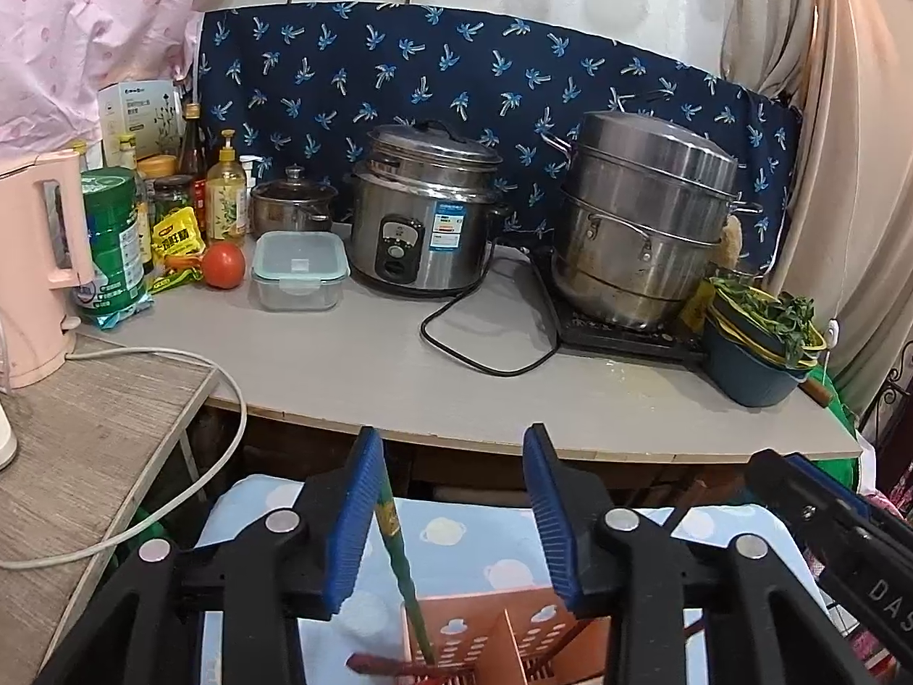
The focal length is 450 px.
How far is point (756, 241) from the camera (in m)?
0.844
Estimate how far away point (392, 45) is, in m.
0.780
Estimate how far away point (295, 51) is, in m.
0.785
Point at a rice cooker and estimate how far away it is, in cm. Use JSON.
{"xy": [423, 211], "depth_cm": 65.9}
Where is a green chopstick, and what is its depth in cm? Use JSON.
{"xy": [402, 562], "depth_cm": 17.8}
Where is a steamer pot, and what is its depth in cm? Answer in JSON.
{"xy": [645, 219], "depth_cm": 58.3}
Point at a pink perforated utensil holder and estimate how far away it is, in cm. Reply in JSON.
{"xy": [508, 667], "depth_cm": 20.1}
